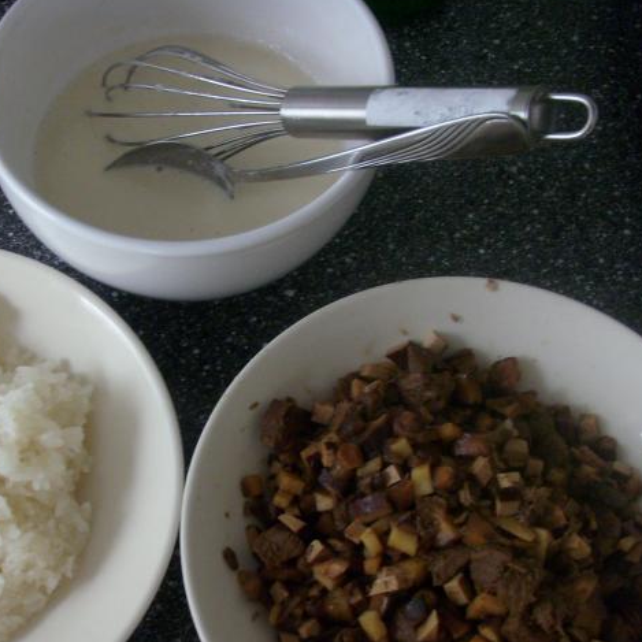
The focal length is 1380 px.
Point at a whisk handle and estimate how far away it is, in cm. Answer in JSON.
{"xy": [422, 108], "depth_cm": 52.8}
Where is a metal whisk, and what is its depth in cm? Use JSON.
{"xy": [315, 115], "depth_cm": 55.3}
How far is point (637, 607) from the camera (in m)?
0.524
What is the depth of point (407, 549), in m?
0.514
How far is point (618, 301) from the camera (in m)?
0.622
